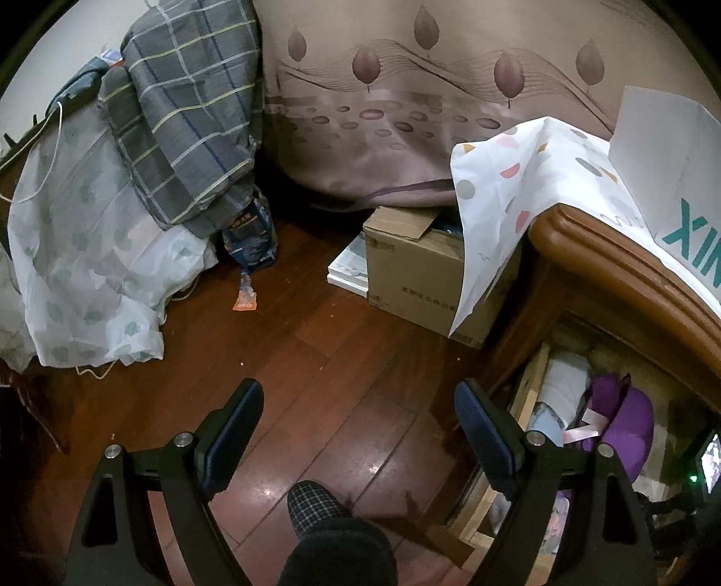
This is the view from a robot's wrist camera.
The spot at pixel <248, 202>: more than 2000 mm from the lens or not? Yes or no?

No.

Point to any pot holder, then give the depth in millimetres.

I can't spot any pot holder.

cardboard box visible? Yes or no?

Yes.

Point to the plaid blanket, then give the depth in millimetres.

<180, 135>, 454 mm

